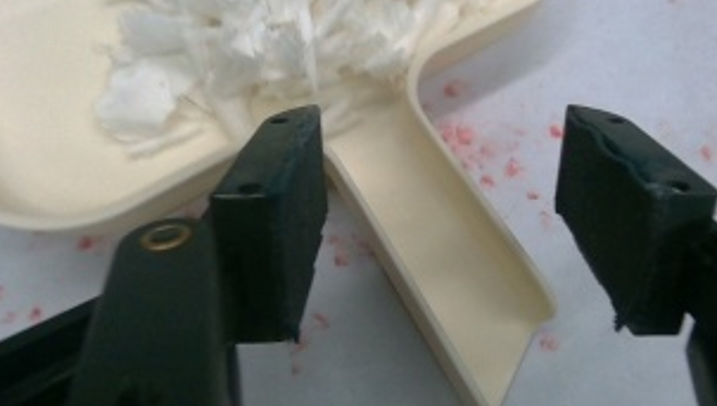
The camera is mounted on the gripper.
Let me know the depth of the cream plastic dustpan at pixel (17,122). about 0.143 meters
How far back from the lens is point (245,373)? about 0.126 meters
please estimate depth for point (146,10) about 0.151 meters
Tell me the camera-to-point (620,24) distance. about 0.152 meters
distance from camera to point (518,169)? about 0.139 meters
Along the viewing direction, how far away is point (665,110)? about 0.144 meters
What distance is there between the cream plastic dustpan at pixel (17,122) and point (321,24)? about 0.083 meters
